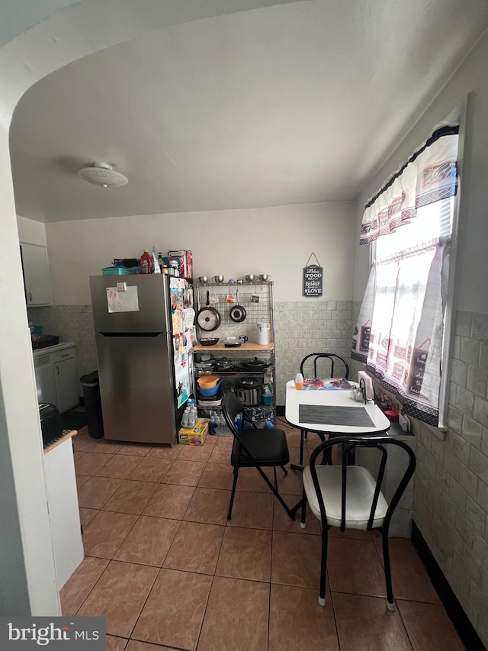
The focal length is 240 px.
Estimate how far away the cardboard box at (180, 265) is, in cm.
271.1
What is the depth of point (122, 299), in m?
2.26
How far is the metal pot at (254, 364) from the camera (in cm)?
274.4
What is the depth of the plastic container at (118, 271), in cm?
234.6
